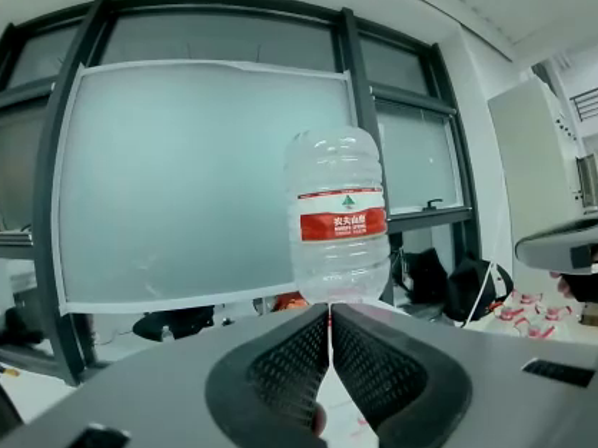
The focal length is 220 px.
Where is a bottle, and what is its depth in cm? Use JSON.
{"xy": [334, 178], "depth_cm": 43.5}
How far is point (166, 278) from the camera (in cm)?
78.9
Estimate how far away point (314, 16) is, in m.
1.23
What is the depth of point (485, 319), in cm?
100.4
